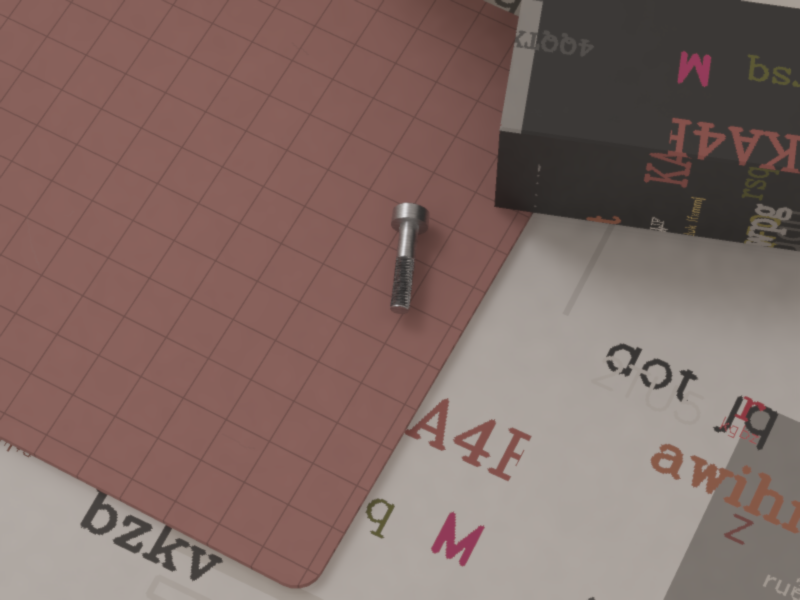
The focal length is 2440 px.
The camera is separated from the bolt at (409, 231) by 735 millimeters.
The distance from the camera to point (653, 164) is 709 millimeters.
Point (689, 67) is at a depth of 715 millimeters.
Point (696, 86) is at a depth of 712 millimeters.
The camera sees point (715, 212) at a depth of 728 millimeters.
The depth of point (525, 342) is 732 millimeters.
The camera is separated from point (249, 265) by 740 millimeters.
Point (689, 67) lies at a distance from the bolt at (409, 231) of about 97 millimeters.
